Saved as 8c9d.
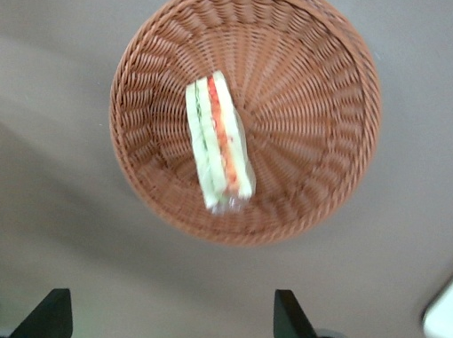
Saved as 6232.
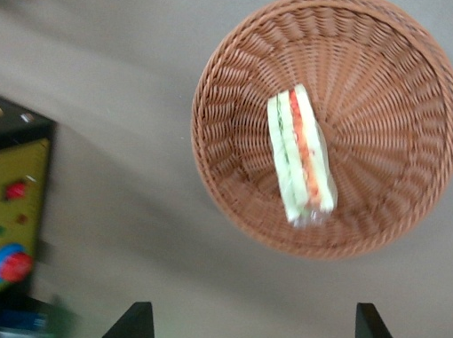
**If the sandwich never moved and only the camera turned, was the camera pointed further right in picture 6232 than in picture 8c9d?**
no

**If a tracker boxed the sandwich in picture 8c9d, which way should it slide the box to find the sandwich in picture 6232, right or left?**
right

